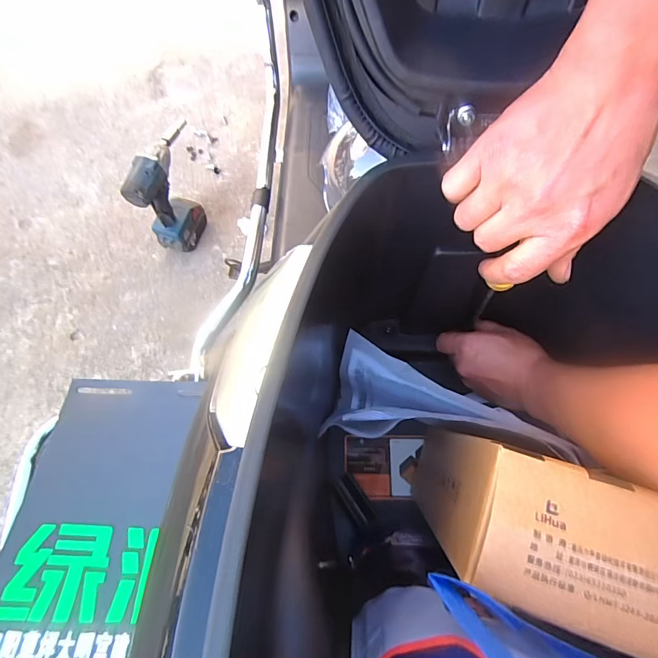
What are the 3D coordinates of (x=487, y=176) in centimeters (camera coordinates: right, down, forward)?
(9.9, -9.6, 25.1)

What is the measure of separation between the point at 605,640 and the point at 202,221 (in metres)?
0.95

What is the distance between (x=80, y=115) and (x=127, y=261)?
1.519ft

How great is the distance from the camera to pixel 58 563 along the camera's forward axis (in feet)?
1.24

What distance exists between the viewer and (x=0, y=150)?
3.417ft

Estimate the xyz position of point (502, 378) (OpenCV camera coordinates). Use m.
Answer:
(0.174, 0.049, 0.402)

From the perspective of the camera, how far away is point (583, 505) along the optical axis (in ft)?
0.72

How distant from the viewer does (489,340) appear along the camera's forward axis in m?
0.42

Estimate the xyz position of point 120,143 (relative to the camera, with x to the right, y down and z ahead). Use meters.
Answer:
(-0.544, -0.484, 1.043)

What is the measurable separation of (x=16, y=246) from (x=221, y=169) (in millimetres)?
527

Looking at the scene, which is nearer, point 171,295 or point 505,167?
point 505,167

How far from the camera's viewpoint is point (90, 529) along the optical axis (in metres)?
0.39

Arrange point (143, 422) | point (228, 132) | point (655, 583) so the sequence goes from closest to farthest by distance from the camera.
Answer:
point (655, 583) < point (143, 422) < point (228, 132)

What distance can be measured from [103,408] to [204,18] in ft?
4.46

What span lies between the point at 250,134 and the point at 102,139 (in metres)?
0.39

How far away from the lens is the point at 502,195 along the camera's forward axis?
0.25 m

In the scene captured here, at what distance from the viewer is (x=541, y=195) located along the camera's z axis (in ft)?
0.77

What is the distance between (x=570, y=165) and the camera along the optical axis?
0.747ft

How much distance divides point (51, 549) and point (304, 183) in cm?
54.1

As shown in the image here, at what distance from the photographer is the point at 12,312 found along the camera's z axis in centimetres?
92.1

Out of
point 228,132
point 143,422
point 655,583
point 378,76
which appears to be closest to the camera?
point 655,583

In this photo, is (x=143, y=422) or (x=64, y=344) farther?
(x=64, y=344)

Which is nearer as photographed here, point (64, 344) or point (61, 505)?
point (61, 505)
